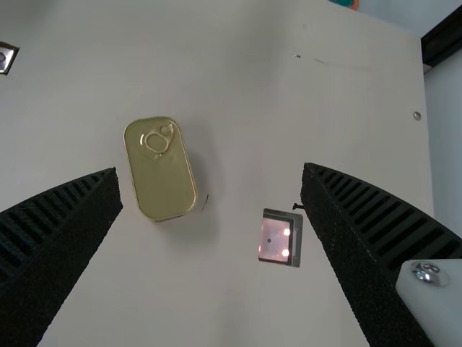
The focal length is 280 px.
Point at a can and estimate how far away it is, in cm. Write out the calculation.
Position in the image: (162, 180)
Endpoints: (147, 118), (172, 217)
Apparent size = sqrt((172 - 147)^2 + (217 - 118)^2) = 102 px
Physical size ≈ 10.3 cm
Distance = focal length * physical size / apparent size = 280 * 10.3 / 102 = 28.3 cm
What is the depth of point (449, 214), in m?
0.43
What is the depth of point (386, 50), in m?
0.48
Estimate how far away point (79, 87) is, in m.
0.33
